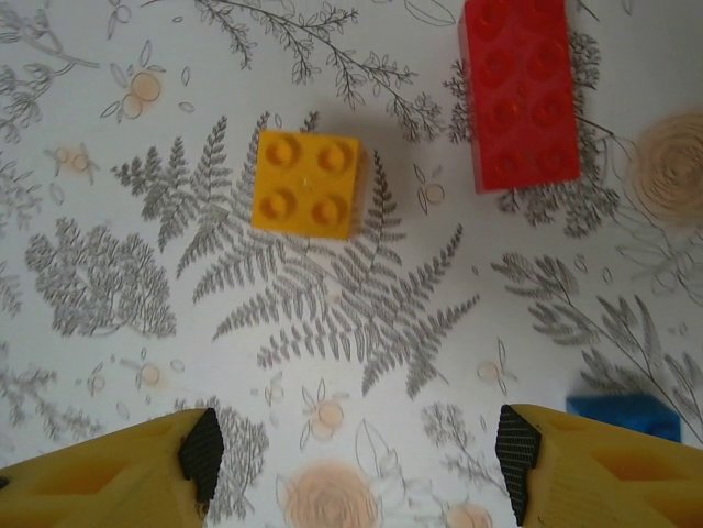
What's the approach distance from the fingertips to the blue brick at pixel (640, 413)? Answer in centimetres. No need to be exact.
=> 4 centimetres
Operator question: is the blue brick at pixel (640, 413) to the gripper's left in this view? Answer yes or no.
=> no
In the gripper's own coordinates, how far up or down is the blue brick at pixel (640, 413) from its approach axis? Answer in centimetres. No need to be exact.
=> 4 centimetres down
